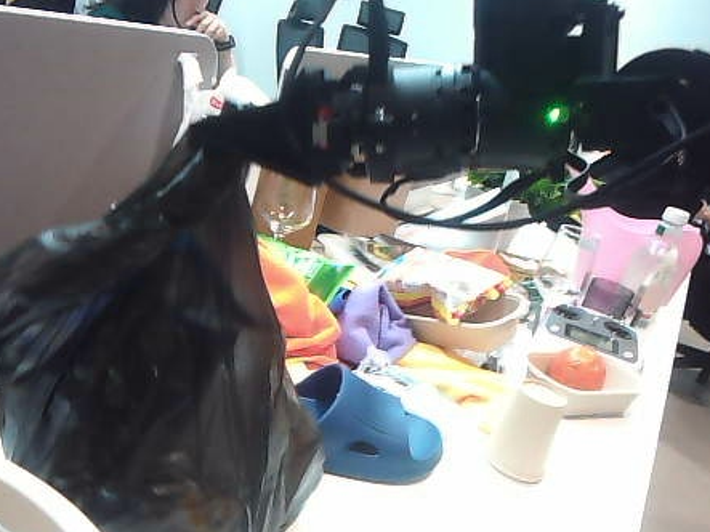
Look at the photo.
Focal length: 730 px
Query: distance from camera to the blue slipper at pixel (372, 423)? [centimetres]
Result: The depth is 74.1 cm.
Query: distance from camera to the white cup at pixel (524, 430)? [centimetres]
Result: The depth is 80.7 cm.
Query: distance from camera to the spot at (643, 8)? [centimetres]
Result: The depth is 436.9 cm.
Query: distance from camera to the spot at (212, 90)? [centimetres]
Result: The depth is 91.7 cm.
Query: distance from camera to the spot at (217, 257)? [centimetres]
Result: The depth is 41.2 cm.
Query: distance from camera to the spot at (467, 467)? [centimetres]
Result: The depth is 81.5 cm.
